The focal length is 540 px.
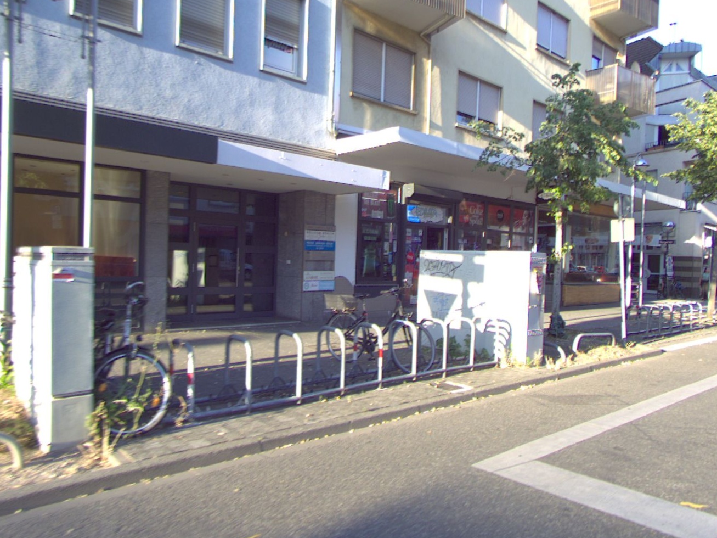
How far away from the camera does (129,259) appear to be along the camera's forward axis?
9042mm

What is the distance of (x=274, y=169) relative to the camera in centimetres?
916

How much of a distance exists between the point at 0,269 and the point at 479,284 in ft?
33.5

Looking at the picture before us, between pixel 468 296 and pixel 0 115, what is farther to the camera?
pixel 468 296

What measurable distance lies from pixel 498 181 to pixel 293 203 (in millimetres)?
7280

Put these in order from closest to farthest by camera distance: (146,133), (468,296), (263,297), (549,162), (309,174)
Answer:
1. (146,133)
2. (468,296)
3. (309,174)
4. (549,162)
5. (263,297)

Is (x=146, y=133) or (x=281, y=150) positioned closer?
(x=146, y=133)

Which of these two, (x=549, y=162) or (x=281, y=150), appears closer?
(x=281, y=150)

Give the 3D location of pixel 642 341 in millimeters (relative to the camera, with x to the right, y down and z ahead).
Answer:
(5435, 1335, 11192)

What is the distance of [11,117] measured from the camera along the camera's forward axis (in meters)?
5.35

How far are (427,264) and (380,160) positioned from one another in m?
4.36

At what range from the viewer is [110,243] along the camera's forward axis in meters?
10.2

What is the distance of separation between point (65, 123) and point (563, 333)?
33.3 feet

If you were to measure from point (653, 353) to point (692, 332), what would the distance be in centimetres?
403

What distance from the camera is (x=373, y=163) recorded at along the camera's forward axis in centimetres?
1292

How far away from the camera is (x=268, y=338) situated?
9.16 metres

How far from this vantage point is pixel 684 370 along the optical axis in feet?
28.1

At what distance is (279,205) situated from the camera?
1209cm

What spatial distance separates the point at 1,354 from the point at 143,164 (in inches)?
180

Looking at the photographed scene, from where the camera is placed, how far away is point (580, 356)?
910 cm

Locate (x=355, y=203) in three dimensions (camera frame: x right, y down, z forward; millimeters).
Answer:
(-96, -1451, 12545)

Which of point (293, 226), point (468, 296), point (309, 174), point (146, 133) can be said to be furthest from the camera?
point (293, 226)

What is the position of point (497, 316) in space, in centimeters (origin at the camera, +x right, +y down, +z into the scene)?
(208, 69, 851)
